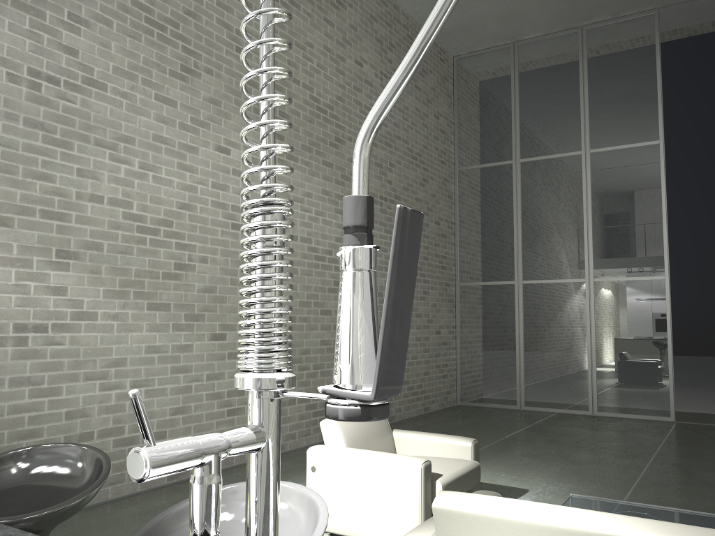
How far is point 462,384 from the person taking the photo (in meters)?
10.3

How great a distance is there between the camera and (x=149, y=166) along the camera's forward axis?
5.08m

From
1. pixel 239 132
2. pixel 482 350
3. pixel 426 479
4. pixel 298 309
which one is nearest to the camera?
pixel 426 479

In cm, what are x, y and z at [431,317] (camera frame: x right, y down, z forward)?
(115, 76, 961)

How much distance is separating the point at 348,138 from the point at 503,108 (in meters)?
3.73

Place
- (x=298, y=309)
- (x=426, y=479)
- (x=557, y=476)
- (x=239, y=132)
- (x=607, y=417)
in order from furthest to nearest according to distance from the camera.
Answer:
1. (x=607, y=417)
2. (x=298, y=309)
3. (x=239, y=132)
4. (x=557, y=476)
5. (x=426, y=479)

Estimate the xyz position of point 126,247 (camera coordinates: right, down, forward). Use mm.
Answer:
(-1809, -162, 4855)

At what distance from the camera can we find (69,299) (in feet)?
14.5

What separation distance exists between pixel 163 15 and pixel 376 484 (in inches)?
165

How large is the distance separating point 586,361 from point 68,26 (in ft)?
26.1

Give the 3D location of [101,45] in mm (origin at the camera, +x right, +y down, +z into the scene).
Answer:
(-1959, -1708, 4740)

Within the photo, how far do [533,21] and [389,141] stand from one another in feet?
10.4

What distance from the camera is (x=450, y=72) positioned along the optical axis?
10671 mm

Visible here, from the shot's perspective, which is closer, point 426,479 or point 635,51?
point 426,479

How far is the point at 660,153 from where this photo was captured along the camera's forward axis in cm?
895

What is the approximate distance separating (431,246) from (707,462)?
4843 mm

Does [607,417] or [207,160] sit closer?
[207,160]

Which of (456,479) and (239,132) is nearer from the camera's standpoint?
(456,479)

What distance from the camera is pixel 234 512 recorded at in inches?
61.0

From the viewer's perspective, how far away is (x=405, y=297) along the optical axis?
331mm

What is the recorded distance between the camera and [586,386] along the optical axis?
9.24 m

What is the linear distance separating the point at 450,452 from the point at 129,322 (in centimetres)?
264

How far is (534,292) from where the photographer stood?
976cm
